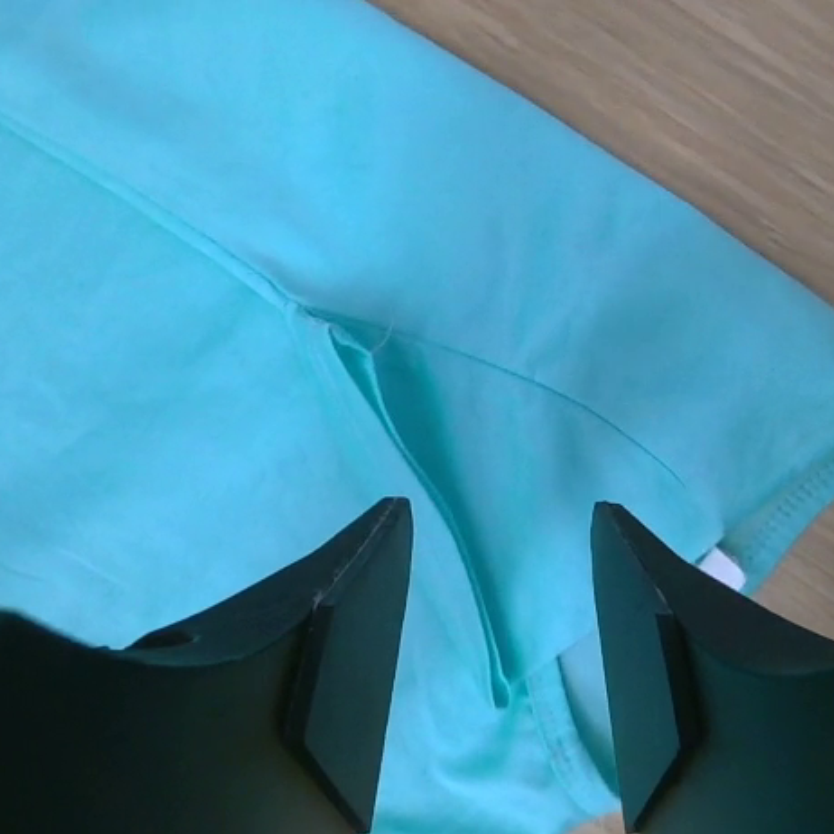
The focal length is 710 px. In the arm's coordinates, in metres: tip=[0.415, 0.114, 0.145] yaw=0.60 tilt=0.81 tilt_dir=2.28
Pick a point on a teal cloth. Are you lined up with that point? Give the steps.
Teal cloth: at (277, 271)
Where the gripper would land if it went straight down: (540, 457)
Offset right in the image: about -0.106 m
Offset up in the image: about 0.072 m
Image right, in the arm's axes = (cos(yaw), sin(yaw)) = (cos(0.60), sin(0.60)) = (0.825, 0.565)
Image up, in the arm's axes = (-sin(yaw), cos(yaw)) = (-0.565, 0.825)
Move = offset right * image right + offset up * image up = -0.106 * (0.825, 0.565) + 0.072 * (-0.565, 0.825) = (-0.128, 0.000) m
New position = tip + move = (0.415, 0.114) + (-0.128, 0.000) = (0.287, 0.114) m
Distance to move = sqrt((-0.128)^2 + 0.000^2) = 0.128 m
Lined up (within 0.02 m)? 0.128 >= 0.02, so no
